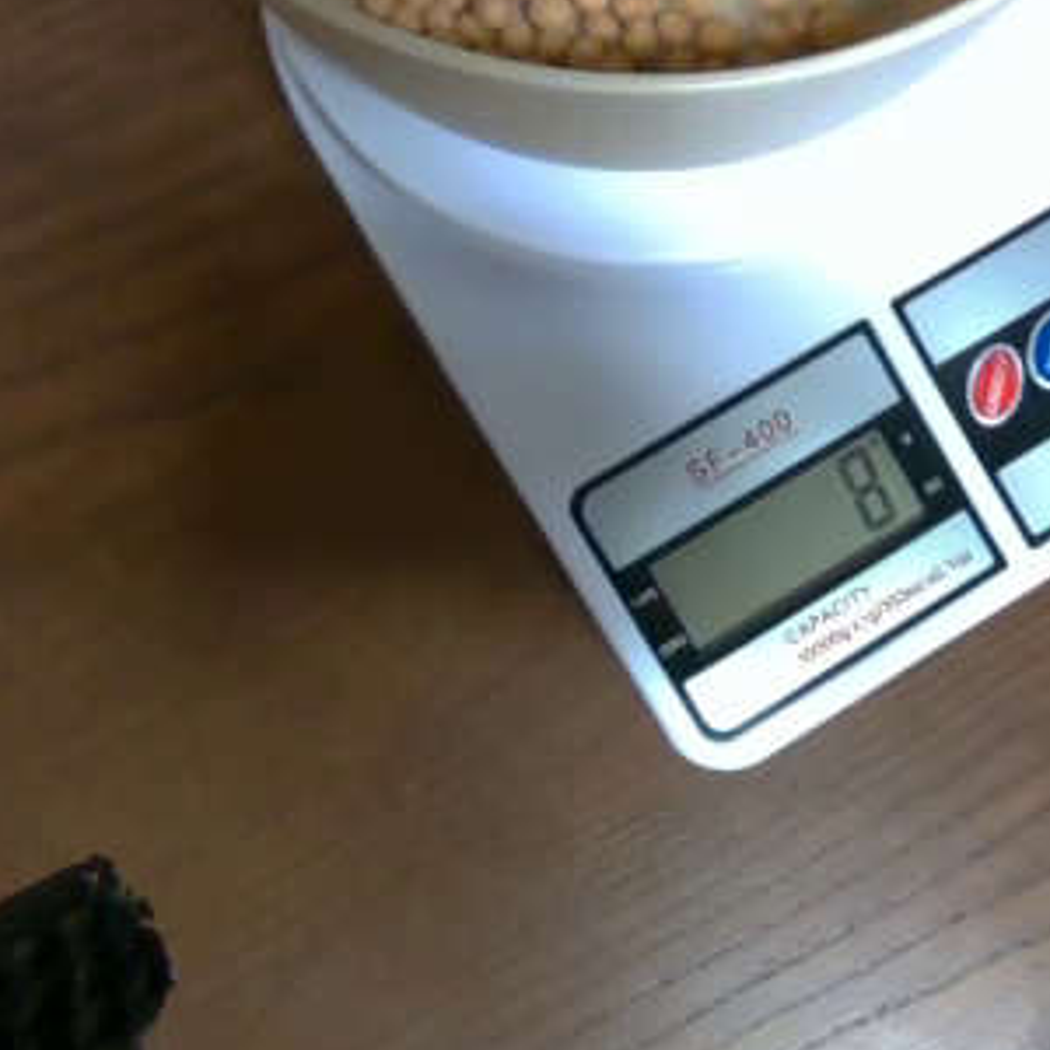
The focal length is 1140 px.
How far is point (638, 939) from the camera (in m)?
0.224
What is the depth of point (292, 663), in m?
0.226
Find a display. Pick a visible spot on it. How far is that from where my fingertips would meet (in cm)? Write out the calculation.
Where the fingertips would meet: at (684, 949), depth ≈ 9.5 cm
Display: at (845, 505), depth ≈ 21.6 cm
Forward = object depth − fingertip depth = 21.6 − 9.5 = 12.1 cm
Right of the fingertips ≈ 2.9 cm
Down from the fingertips ≈ -4.2 cm
Total distance = √(forward² + right² + down²) = √(12.1² + 2.9² + (-4.2)²) = 13.1 cm
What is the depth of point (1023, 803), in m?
0.231
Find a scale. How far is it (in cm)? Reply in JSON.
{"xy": [852, 365], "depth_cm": 21.7}
